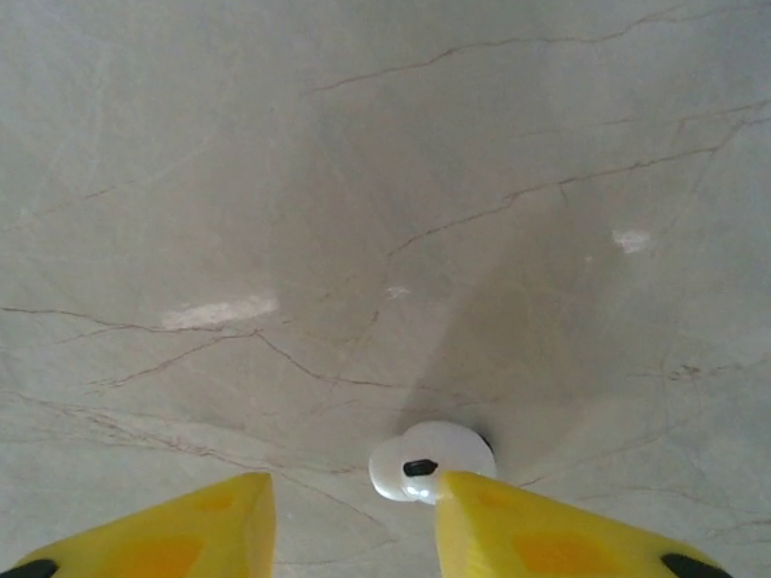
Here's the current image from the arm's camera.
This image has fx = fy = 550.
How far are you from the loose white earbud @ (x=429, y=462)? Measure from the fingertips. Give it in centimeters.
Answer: approximately 1.9 cm
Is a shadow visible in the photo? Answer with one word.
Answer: Yes
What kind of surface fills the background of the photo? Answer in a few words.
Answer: Glossy grey veined marble-like surface
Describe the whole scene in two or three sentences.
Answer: Two yellow gripper fingers reach in from the bottom of the view over a shiny grey surface with thin reddish-brown veins. A small, glossy white rounded object with a black oval mark, which looks like an earbud, lies near the tip of the right finger. A soft shadow and a few bright reflections show on the surface.
